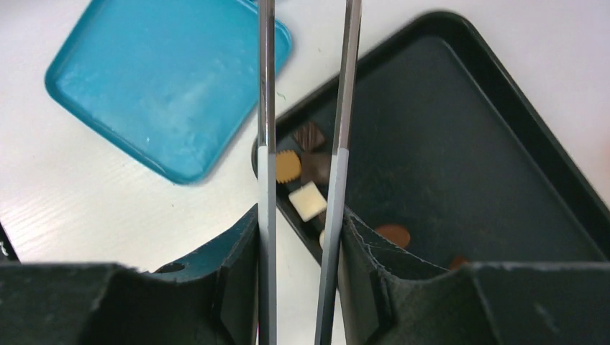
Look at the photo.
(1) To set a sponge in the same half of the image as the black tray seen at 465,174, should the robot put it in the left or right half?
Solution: right
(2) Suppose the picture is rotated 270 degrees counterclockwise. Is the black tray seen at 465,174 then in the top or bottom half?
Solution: bottom
